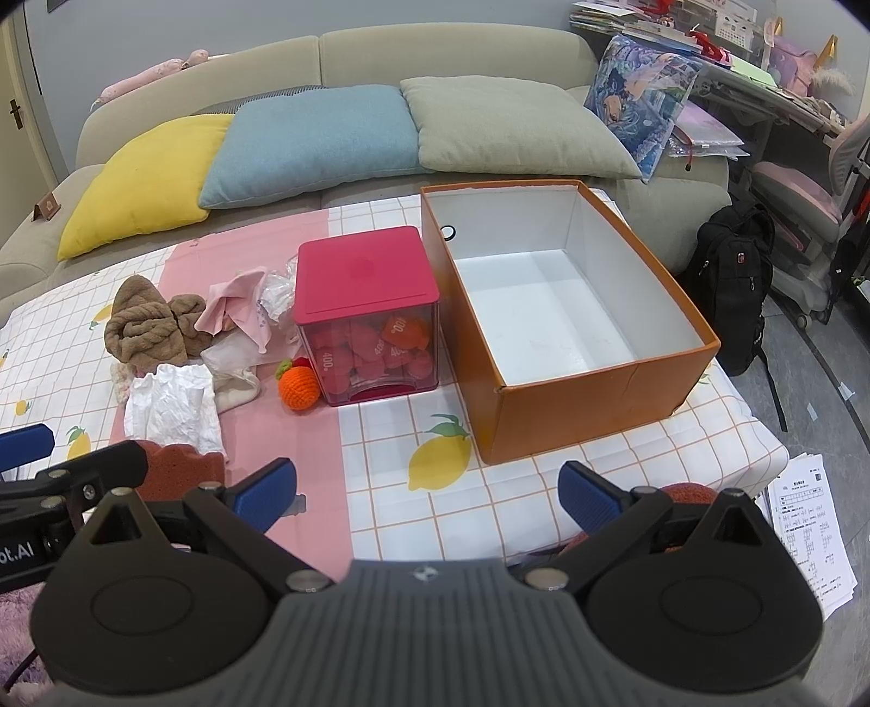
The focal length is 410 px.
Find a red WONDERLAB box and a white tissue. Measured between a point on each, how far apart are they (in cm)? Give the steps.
Red WONDERLAB box: pixel (367, 290), depth ≈ 32.8 cm
White tissue: pixel (170, 406), depth ≈ 32.5 cm
Difference in the image plane ≈ 21.6 cm
Depth difference = 32.8 - 32.5 = 0.3 cm
Total distance = √(difference in the image plane² + depth difference²) = √(21.6² + 0.3²) = 21.6 cm
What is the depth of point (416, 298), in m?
0.321
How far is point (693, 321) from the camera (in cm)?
32.3
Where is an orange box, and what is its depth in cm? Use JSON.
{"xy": [572, 335], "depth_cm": 45.5}
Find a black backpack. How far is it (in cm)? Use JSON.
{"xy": [726, 278], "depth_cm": 74.3}
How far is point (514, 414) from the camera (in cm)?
29.2
